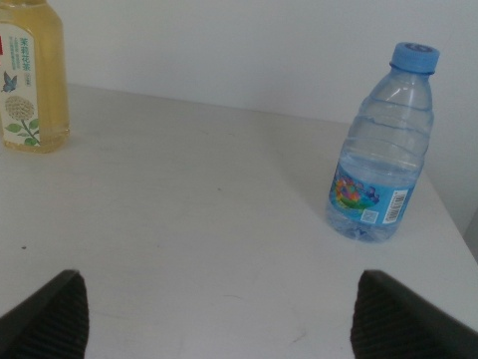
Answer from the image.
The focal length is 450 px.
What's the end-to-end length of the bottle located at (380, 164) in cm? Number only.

16.5

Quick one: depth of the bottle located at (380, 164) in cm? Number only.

36.1

